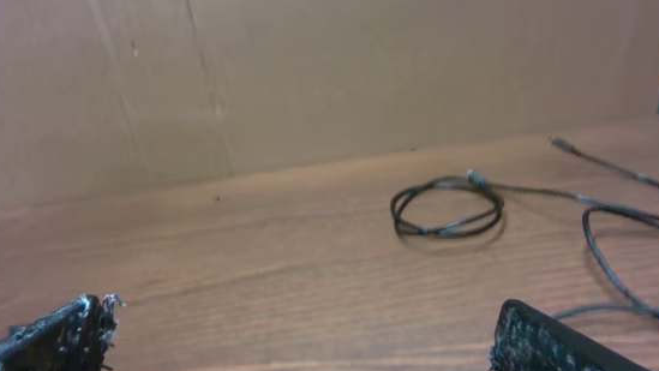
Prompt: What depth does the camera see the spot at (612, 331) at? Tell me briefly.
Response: 29.3 cm from the camera.

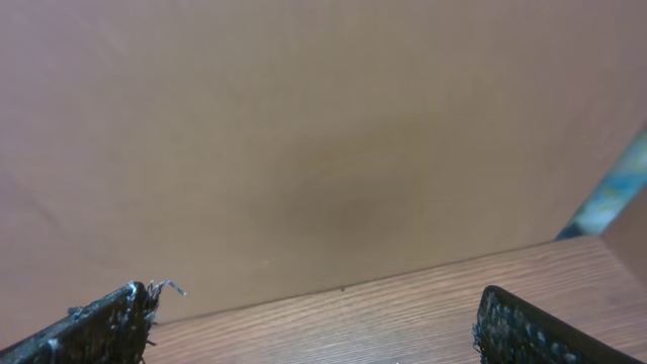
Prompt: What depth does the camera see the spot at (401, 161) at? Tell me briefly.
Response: 37.0 cm from the camera.

